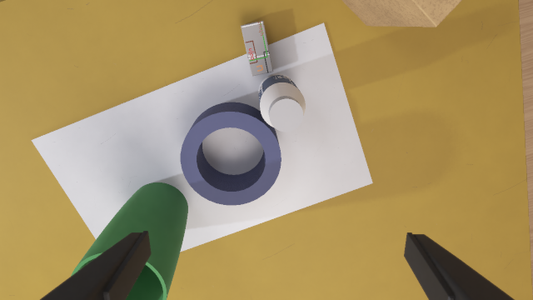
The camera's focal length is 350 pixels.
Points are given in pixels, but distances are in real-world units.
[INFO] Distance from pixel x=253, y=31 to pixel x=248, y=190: 175 millimeters
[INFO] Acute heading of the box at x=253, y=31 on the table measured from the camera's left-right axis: 78°
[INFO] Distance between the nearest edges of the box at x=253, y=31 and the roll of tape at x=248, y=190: 35 millimeters
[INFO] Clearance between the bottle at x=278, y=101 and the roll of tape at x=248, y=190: 8 millimeters
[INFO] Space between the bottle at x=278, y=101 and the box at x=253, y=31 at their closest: 4 millimeters
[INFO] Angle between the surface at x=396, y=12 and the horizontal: 90°
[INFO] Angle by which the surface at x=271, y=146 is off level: 0°
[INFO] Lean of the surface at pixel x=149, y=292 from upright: 0°
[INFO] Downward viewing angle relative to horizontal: 70°
